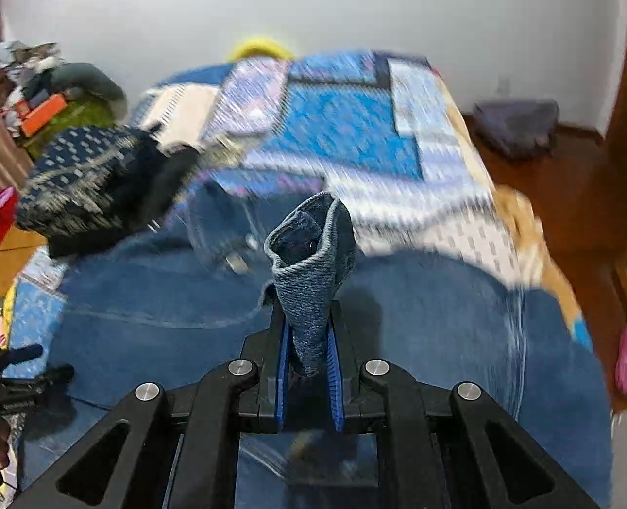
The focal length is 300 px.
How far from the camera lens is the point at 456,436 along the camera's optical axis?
0.188 ft

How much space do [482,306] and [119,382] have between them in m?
0.324

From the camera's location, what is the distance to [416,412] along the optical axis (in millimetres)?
61

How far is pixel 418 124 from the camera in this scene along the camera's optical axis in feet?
1.674

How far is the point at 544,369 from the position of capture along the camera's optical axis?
0.157 meters

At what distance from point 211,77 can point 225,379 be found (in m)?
0.769

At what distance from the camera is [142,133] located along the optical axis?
40.3 cm

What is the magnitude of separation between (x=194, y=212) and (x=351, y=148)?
287mm

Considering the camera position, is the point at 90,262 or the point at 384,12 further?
the point at 384,12

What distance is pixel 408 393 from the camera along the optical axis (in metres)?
0.068

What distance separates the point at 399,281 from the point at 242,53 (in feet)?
4.542

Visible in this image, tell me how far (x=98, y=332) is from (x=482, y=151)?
59.85 inches

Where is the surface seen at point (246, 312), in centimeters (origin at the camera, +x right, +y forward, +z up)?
(-6.1, 26.7, -5.3)

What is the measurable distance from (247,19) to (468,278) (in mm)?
1410

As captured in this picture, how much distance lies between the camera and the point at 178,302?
0.280 metres

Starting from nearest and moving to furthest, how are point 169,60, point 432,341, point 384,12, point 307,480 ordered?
point 307,480 < point 432,341 < point 384,12 < point 169,60

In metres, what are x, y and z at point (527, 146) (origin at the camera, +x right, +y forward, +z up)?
(0.975, 1.040, 0.467)

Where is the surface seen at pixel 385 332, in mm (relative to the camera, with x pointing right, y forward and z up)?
(55, 219, -59)

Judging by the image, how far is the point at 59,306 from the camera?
0.333 m

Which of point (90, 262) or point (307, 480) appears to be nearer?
point (307, 480)

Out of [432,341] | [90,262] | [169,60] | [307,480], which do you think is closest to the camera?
[307,480]

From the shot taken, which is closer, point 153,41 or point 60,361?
point 60,361

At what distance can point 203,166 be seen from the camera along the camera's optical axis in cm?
42.8
